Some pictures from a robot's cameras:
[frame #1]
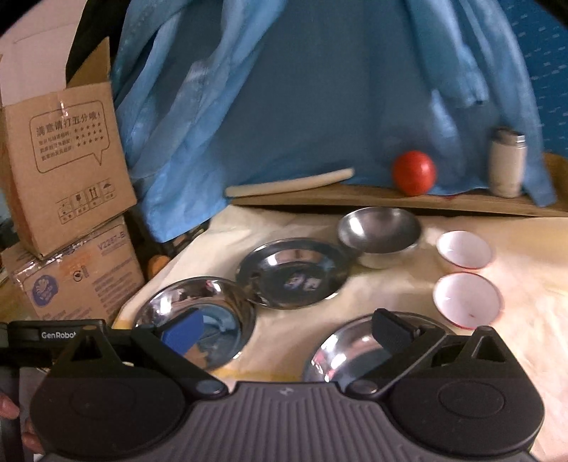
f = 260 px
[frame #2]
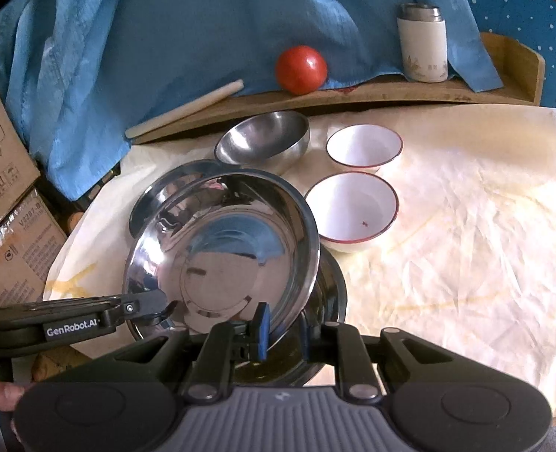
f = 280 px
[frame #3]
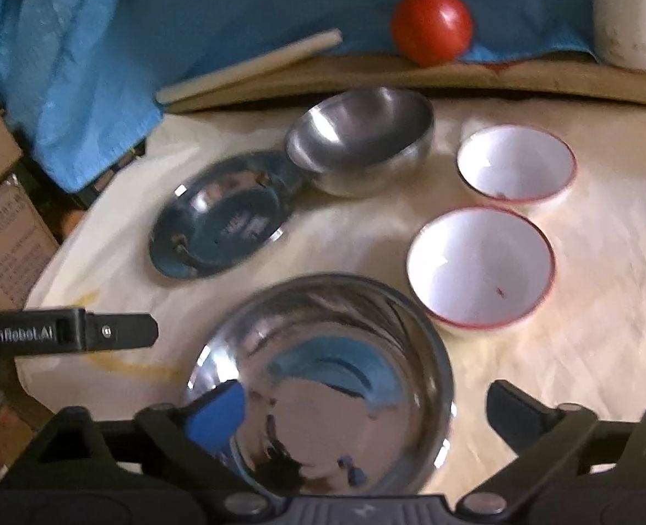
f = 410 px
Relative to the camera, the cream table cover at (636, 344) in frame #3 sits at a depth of 19 centimeters.
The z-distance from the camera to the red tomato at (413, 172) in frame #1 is 36 centimeters.
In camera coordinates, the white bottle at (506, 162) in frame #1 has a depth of 30 centimeters.
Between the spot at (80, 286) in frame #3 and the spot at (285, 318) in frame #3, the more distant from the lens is the spot at (80, 286) in frame #3.
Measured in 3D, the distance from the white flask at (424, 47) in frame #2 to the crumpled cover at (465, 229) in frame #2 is 24 centimeters.
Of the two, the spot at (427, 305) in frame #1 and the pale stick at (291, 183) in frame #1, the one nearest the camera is the spot at (427, 305) in frame #1.
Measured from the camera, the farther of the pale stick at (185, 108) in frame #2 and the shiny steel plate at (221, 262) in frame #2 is the pale stick.
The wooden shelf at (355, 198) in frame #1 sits 42 centimeters from the camera.
